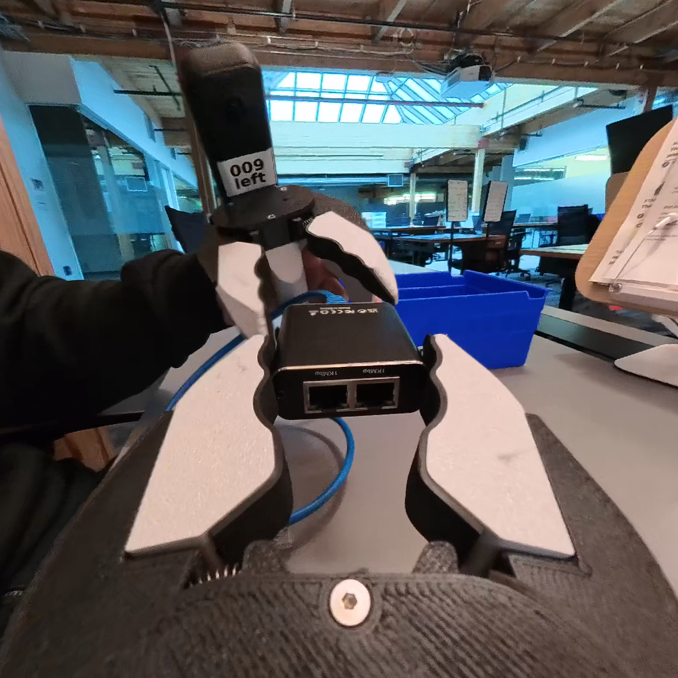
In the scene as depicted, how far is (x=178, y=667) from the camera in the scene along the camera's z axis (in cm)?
4.2

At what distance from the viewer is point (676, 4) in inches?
177.84

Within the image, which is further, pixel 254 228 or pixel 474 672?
pixel 254 228

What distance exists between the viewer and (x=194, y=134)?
477.8 cm

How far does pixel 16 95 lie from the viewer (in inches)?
169.01

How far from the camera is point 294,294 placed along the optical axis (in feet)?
0.866

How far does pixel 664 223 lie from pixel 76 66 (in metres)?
6.231

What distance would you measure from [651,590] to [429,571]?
35 mm

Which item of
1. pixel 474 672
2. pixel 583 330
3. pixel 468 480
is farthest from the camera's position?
pixel 583 330

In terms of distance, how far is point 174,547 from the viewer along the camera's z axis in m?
0.059

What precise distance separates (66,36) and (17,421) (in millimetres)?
5973

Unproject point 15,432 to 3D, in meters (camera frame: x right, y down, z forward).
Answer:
(-0.317, 0.094, 0.345)

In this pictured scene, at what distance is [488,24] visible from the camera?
4625 mm

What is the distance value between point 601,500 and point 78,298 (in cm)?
39.7

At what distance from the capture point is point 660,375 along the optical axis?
0.393m

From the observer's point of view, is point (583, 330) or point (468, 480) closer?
point (468, 480)

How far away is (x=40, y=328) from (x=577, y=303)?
305.2 centimetres

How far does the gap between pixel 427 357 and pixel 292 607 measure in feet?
0.289

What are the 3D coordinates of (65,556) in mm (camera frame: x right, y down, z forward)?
(-47, 38, 58)

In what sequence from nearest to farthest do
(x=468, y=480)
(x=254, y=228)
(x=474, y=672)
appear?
(x=474, y=672), (x=468, y=480), (x=254, y=228)

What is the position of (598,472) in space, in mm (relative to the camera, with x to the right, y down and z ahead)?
(199, 103, 250)

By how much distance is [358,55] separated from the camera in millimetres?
4986

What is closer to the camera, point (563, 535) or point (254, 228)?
point (563, 535)
